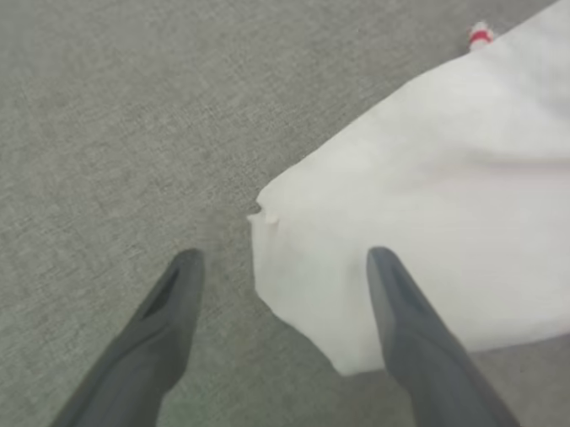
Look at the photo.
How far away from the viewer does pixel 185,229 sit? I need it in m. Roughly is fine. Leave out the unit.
0.14
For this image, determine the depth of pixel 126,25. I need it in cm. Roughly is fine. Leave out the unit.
19
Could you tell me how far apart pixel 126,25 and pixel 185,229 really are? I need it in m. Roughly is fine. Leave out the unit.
0.11
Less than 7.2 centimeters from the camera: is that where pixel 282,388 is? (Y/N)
N
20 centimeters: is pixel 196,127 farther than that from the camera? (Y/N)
N
